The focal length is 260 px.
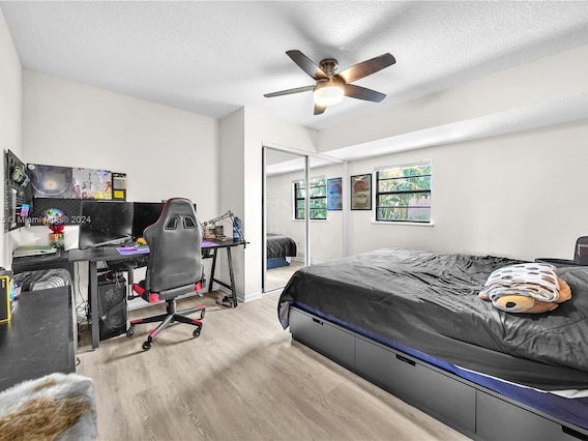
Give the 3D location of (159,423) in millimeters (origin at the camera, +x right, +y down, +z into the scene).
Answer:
(-791, 1199, 1528)

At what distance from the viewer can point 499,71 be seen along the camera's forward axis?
2.60 metres

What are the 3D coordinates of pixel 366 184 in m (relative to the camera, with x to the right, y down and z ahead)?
(1.32, -0.65, 4.76)

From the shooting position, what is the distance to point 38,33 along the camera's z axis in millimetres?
2043

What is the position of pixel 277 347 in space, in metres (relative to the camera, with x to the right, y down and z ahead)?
(-0.15, 1.15, 2.38)

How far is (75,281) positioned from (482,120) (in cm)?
475

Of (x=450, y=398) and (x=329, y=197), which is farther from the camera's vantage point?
(x=329, y=197)

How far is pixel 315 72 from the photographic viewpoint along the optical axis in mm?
2214

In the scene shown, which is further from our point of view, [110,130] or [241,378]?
[110,130]

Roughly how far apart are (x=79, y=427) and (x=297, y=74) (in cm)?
289

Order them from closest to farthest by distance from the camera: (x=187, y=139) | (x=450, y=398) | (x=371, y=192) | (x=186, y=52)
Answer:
(x=450, y=398) < (x=186, y=52) < (x=187, y=139) < (x=371, y=192)

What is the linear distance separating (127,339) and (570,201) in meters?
4.81

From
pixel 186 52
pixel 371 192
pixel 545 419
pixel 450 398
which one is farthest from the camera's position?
pixel 371 192

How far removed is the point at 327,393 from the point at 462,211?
312 cm

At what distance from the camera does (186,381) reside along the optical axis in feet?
6.21

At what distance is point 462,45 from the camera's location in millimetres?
2203

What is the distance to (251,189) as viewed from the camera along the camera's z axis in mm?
3579

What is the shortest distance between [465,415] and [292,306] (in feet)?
4.69

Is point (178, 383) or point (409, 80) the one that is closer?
point (178, 383)

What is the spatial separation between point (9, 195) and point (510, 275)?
11.5ft

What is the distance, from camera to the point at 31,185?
2.55 m

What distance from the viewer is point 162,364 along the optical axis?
2086 mm

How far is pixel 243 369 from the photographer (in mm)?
2052
